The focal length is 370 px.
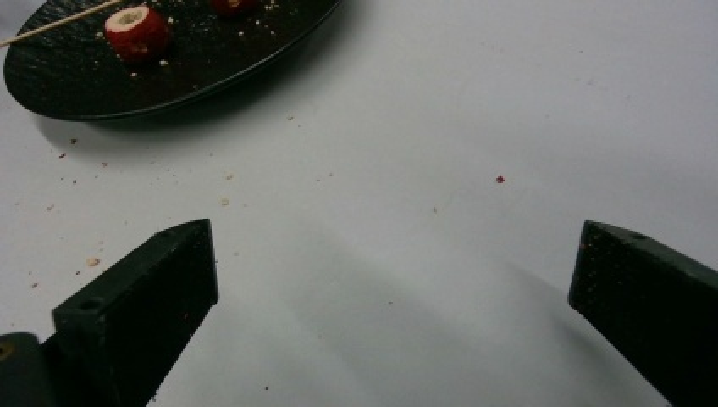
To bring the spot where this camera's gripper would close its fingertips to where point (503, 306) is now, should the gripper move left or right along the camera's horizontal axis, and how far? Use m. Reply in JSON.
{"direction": "right", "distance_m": 0.034}

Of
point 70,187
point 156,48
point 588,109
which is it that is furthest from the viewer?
point 156,48

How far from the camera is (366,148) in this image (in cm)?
15.3

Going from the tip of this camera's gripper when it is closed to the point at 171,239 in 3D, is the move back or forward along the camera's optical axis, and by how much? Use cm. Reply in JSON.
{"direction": "back", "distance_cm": 3.8}

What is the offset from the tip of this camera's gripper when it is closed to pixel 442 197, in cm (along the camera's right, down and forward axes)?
(2.2, -0.9, 2.1)

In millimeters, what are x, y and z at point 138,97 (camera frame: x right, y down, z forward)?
(-102, -49, 169)

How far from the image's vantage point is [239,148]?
0.544ft

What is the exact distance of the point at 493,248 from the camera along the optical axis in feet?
0.390

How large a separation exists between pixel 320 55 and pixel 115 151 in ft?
0.373

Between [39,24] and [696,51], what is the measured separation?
34.8 centimetres

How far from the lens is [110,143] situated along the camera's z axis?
0.184m

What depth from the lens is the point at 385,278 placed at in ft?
0.393

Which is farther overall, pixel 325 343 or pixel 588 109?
pixel 588 109

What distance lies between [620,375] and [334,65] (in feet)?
0.552

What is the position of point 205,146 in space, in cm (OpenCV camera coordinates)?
(-7.1, -2.6, 17.0)

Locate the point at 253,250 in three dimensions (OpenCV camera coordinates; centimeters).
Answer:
(-3.8, 1.7, 13.5)

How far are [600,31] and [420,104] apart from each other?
0.091m

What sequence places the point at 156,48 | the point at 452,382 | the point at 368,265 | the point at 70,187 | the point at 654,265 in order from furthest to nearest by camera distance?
the point at 156,48 > the point at 70,187 > the point at 368,265 > the point at 452,382 > the point at 654,265

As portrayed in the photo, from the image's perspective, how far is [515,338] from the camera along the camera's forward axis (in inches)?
4.06

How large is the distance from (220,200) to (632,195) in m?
0.150

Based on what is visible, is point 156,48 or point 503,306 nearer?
point 503,306

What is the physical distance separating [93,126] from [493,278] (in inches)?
8.26

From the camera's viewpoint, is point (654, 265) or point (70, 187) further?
point (70, 187)

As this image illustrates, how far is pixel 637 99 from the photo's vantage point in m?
0.142

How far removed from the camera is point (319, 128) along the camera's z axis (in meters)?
0.164

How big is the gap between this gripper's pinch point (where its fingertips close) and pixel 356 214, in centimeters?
2.5

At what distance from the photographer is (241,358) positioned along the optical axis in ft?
0.372
